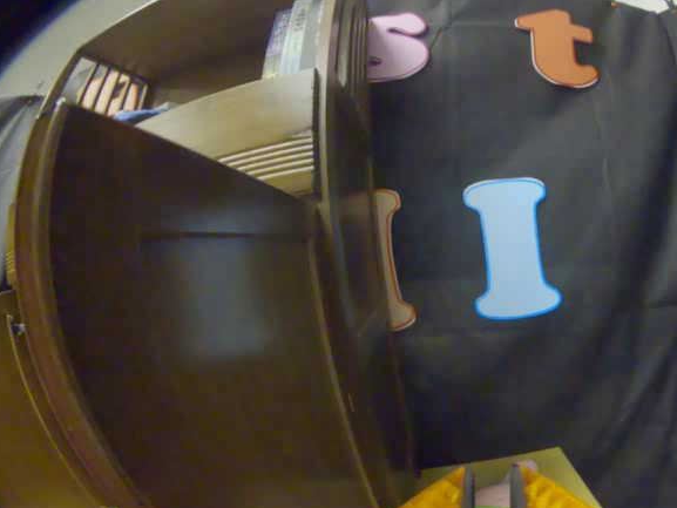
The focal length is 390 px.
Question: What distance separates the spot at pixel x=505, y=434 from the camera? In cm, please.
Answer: 63.2

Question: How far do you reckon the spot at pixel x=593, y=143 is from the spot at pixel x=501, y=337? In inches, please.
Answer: 19.5

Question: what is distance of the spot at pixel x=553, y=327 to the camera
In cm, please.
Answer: 61.6

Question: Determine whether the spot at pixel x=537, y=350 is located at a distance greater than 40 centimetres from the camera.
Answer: yes

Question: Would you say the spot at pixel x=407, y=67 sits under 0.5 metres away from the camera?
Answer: no

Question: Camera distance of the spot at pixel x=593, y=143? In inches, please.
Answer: 24.1

